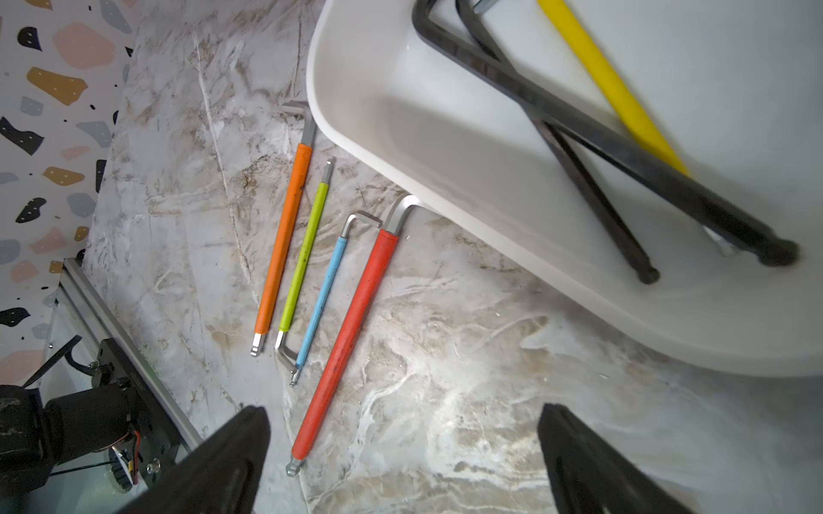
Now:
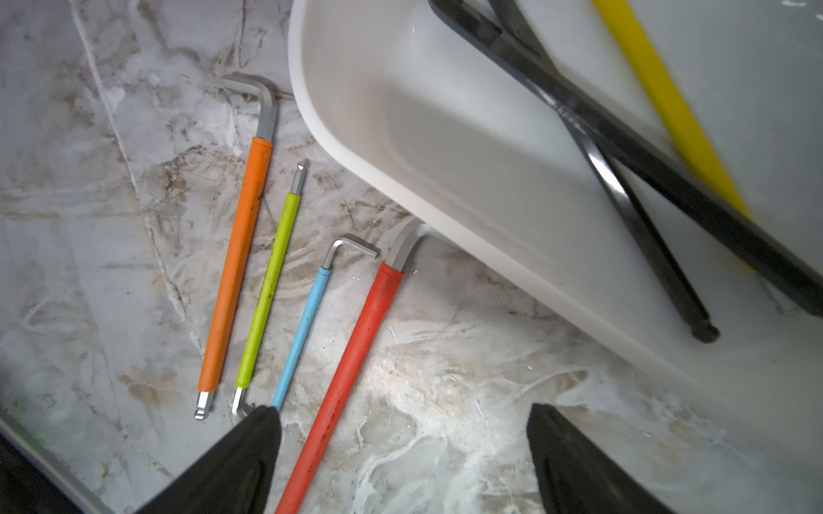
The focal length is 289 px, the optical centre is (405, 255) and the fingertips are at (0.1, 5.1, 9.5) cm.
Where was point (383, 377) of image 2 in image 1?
[382, 324]
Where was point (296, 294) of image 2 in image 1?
[323, 259]
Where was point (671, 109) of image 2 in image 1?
[608, 85]
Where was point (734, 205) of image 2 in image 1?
[673, 166]
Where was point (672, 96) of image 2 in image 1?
[608, 75]
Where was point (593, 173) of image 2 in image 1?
[548, 148]
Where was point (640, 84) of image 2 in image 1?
[584, 69]
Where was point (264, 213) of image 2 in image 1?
[305, 199]
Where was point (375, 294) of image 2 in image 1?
[375, 255]
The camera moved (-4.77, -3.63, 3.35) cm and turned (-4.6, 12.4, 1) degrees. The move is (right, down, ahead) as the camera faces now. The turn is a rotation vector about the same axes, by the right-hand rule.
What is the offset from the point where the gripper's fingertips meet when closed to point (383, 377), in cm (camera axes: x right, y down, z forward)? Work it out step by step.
In image 1: (382, 324)
Lens distortion: small
Without the rotation = (382, 324) rotated by (4.6, -12.4, -1) degrees = (319, 303)
Shift in y = 303 − 377 = -74 px
Pixels from centre = 303 − 255 = 48 px
Depth = (focal length × move down − pixels from centre × move ahead) ÷ shift = (289 × (-3.63) − 48 × 3.35) ÷ (-74) = (-1049.07 − 160.8) ÷ (-74) = -1209.87 ÷ (-74) = 16.3 cm
Right of the camera ≈ -1.3 cm
Down from the camera ≈ 6.5 cm
From the fingertips = (right, down, depth) − fingertips = (-1.3, 6.5, 16.3) − (0.1, 5.1, 9.5) = (-1.4, 1.4, 6.8) cm
Between the fingers? no
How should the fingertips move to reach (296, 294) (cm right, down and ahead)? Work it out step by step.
In image 1: (323, 259)
Lens distortion: small
Without the rotation = (323, 259) rotated by (4.6, -12.4, -1) degrees = (249, 237)
Shift in y = 237 − 294 = -57 px
Pixels from centre = 237 − 255 = -18 px
Depth = (focal length × move down − pixels from centre × move ahead) ÷ shift = (289 × (-3.63) − (-18) × 3.35) ÷ (-57) = (-1049.07 − (-60.3)) ÷ (-57) = -988.77 ÷ (-57) = 17.3 cm
Right of the camera ≈ -6.5 cm
Down from the camera ≈ 2.2 cm
From the fingertips = (right, down, depth) − fingertips = (-6.5, 2.2, 17.3) − (0.1, 5.1, 9.5) = (-6.6, -2.9, 7.8) cm
Between the fingers? no
